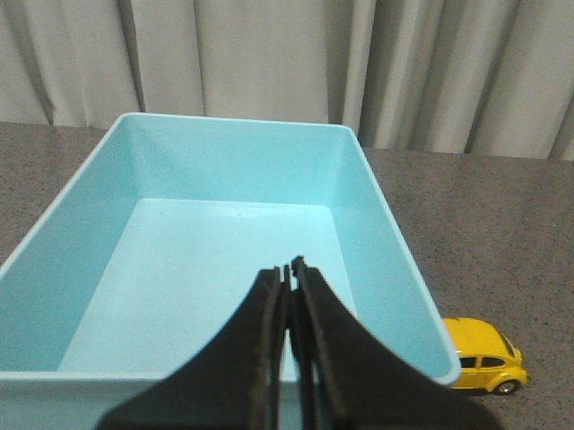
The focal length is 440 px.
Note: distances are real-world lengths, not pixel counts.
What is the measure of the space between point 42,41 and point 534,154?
29.00 inches

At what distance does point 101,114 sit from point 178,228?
0.286 m

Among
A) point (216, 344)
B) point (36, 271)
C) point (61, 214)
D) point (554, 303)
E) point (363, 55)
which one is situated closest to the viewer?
point (216, 344)

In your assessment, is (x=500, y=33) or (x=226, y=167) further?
(x=500, y=33)

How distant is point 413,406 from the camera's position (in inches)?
2.36

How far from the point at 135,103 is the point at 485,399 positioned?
55.3 cm

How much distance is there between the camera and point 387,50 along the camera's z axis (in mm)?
628

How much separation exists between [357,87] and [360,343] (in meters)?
0.586

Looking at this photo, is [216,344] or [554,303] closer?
[216,344]

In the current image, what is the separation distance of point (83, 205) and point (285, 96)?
36.6 cm

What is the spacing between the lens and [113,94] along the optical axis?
62.1 cm

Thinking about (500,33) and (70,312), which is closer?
(70,312)

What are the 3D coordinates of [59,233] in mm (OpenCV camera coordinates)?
(-155, 26, 301)

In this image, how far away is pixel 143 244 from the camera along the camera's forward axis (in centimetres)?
43.0

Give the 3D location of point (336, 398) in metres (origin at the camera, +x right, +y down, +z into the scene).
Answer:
(0.007, 0.028, 0.062)

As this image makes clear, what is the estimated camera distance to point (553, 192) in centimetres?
60.0

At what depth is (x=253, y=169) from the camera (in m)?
0.487

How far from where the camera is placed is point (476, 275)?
43.4cm

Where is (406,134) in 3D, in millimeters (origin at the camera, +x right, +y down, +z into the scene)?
(192, -98, 712)

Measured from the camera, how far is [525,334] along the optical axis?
1.222 ft

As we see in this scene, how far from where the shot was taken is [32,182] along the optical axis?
51.4cm

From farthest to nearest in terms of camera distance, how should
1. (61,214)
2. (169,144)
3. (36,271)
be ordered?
(169,144) > (61,214) > (36,271)

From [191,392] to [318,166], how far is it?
0.433m
